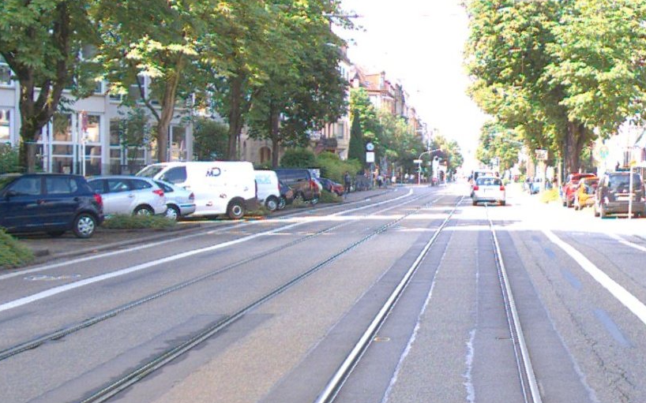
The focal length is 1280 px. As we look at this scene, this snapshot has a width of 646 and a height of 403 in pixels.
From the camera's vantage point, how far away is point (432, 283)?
19.3 metres

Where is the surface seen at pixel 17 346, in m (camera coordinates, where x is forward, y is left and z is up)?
(12.59, 2.84, -1.30)

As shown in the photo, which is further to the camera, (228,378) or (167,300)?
(167,300)

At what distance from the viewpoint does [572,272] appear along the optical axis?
2136 centimetres

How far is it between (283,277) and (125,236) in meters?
15.1

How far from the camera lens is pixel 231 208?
45.8m

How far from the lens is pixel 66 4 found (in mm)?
32493

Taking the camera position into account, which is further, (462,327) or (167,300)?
(167,300)

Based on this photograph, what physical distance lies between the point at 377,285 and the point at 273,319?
4.66m

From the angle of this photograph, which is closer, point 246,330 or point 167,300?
point 246,330

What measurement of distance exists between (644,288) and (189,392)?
34.6 ft

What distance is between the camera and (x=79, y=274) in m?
22.8

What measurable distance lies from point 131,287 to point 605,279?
7313 mm

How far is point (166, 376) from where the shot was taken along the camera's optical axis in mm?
10692

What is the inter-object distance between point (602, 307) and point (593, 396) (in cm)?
667

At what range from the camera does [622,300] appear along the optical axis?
16.6 m

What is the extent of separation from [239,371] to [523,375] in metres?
2.35

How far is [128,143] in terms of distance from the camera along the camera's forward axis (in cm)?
6597

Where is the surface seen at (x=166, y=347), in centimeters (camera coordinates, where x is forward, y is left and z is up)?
(1236, 145, -131)

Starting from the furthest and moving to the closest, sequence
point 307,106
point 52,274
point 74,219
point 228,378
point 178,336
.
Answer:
point 307,106 → point 74,219 → point 52,274 → point 178,336 → point 228,378

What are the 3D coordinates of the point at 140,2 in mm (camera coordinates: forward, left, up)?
(32100, 4406, 4644)

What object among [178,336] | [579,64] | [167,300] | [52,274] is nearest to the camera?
[178,336]

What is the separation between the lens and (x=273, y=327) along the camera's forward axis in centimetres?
1368
